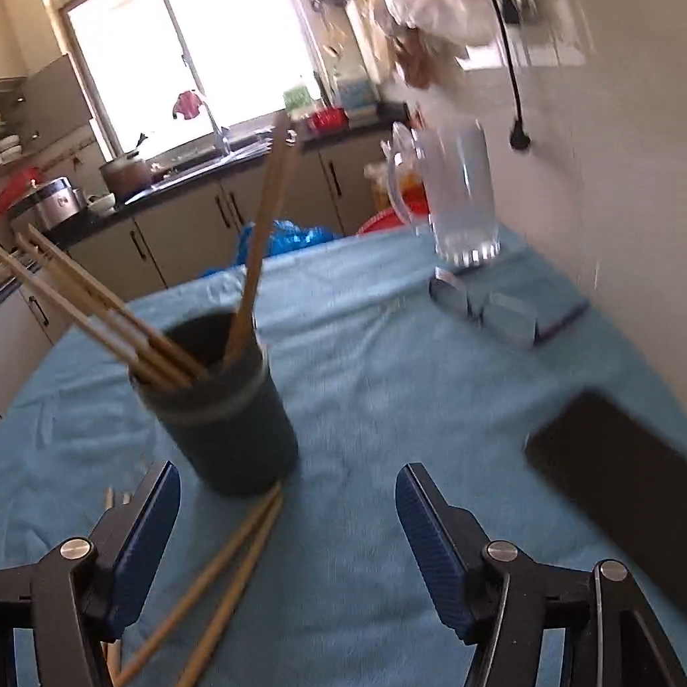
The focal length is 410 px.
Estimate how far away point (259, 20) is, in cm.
142.9
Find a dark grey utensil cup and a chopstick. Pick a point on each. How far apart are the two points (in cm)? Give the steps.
Dark grey utensil cup: at (229, 423), depth ≈ 22.1 cm
Chopstick: at (196, 665), depth ≈ 16.5 cm
Difference in the image plane ≈ 12.5 cm
Depth difference = 22.1 - 16.5 = 5.6 cm
Total distance = √(difference in the image plane² + depth difference²) = √(12.5² + 5.6²) = 13.7 cm
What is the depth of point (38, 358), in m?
1.252
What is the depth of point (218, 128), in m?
1.601
